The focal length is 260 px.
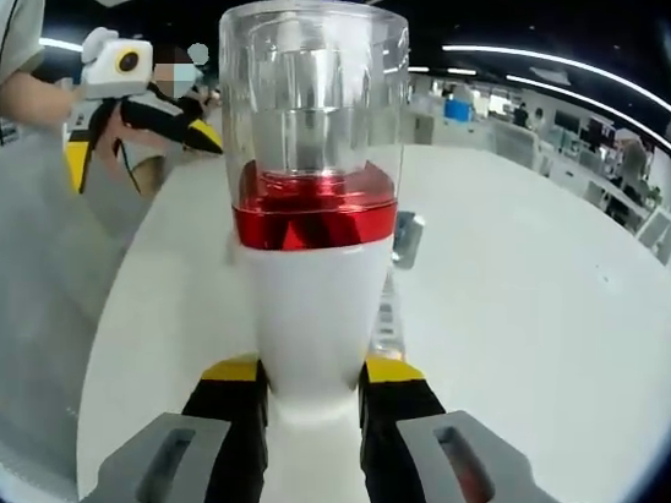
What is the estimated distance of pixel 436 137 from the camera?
2659mm

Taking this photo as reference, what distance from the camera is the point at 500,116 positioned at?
363.2cm

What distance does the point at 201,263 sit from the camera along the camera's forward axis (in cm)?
23.4

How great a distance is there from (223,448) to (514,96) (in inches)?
218.23

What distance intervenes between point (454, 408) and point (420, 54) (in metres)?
5.67

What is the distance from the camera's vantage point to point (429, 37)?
11.493 feet

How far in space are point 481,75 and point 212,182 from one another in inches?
214.42

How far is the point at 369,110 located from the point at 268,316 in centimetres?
5.8

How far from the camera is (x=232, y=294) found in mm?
203

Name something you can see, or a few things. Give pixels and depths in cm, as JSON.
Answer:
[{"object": "pump bottle", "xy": [312, 193], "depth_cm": 5.4}]

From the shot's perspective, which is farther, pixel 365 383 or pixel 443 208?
pixel 443 208

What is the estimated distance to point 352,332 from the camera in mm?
75

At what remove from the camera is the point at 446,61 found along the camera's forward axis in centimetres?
373.0

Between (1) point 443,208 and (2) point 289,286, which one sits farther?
(1) point 443,208

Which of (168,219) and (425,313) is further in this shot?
(168,219)

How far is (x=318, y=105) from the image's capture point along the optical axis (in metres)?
0.05

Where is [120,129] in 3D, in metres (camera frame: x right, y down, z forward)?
(-0.233, -0.134, 0.187)

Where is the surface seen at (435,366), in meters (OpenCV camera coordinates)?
(0.069, 0.078, 0.156)
